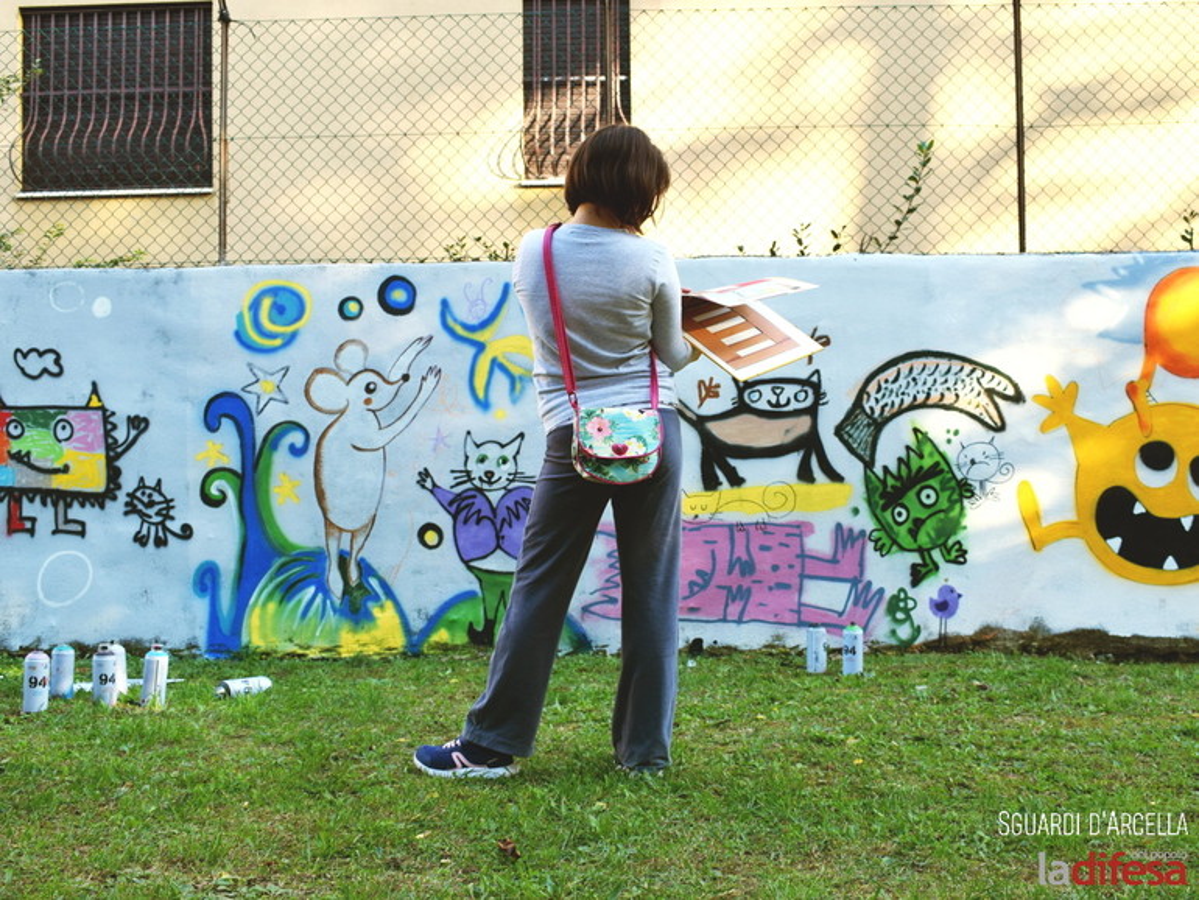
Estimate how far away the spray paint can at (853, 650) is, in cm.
490.6
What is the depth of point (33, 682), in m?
4.199
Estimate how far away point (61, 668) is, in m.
4.418
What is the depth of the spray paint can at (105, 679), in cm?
427.7
